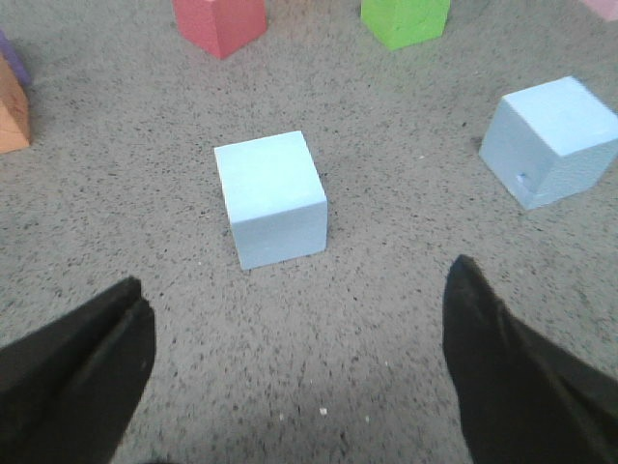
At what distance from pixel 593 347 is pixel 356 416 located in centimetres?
14.8

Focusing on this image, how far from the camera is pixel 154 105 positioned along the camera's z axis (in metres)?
0.410

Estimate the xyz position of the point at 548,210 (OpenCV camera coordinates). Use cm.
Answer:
(17.2, 0.0, 34.2)

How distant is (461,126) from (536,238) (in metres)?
0.114

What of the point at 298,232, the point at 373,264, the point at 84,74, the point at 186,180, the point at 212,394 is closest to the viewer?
the point at 212,394

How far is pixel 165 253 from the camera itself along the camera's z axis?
324 millimetres

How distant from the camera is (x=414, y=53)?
1.474ft

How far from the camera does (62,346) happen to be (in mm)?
72

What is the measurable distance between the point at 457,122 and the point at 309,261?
18.0 centimetres

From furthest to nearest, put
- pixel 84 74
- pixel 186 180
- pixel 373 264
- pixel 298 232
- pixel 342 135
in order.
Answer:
1. pixel 84 74
2. pixel 342 135
3. pixel 186 180
4. pixel 373 264
5. pixel 298 232

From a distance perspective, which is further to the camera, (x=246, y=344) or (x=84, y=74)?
(x=84, y=74)

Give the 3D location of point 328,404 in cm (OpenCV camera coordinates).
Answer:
(1.1, 10.9, 26.7)

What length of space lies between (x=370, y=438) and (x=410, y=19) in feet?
1.148

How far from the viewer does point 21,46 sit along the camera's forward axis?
0.460 m

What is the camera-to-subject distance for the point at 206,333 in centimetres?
29.1

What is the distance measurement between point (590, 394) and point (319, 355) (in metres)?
0.227

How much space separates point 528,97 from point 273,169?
18.2 cm

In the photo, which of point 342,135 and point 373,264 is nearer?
point 373,264

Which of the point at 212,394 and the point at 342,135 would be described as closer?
the point at 212,394

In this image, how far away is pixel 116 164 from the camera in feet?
1.216

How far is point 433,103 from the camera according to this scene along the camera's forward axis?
16.07 inches

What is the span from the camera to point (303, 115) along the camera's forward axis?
15.80 inches

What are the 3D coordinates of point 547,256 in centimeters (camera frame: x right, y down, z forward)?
(15.9, 3.1, 32.0)
